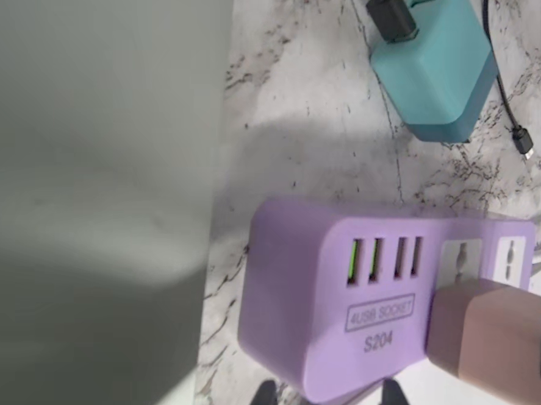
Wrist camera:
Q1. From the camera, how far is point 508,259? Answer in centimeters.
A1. 18

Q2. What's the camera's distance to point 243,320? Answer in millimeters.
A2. 129

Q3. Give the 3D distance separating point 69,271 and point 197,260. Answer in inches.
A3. 1

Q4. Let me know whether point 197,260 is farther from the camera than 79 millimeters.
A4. Yes

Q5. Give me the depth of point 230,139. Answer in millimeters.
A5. 118

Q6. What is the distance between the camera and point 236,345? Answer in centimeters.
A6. 13

